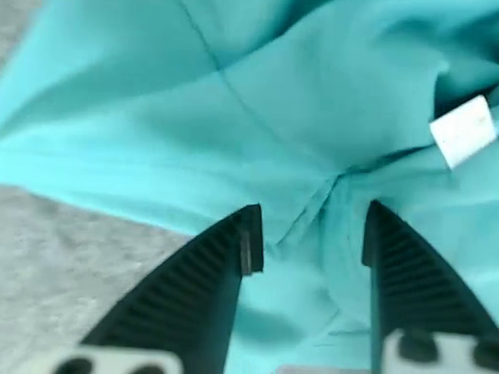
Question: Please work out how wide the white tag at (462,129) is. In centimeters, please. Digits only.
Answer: 1.9

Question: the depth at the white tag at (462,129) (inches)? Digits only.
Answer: 5.3

